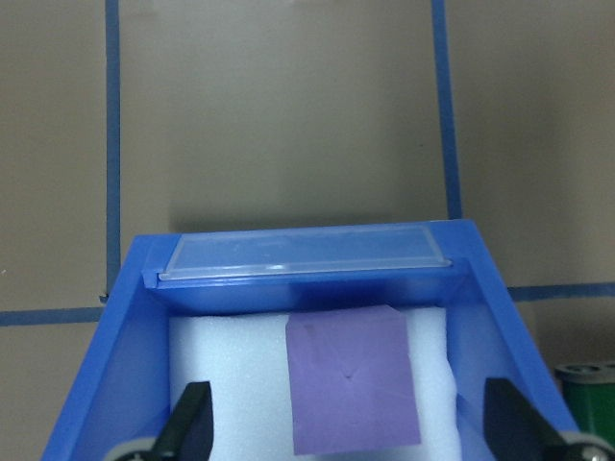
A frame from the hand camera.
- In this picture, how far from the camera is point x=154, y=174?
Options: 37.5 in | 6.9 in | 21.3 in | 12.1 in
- 12.1 in
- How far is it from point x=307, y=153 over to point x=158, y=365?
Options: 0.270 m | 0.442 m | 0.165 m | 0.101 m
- 0.165 m
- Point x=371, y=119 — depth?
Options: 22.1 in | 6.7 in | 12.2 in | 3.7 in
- 12.2 in
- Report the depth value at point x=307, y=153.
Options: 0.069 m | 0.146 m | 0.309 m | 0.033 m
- 0.309 m
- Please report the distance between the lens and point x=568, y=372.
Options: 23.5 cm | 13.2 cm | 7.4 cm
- 23.5 cm
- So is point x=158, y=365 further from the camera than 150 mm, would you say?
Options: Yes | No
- Yes
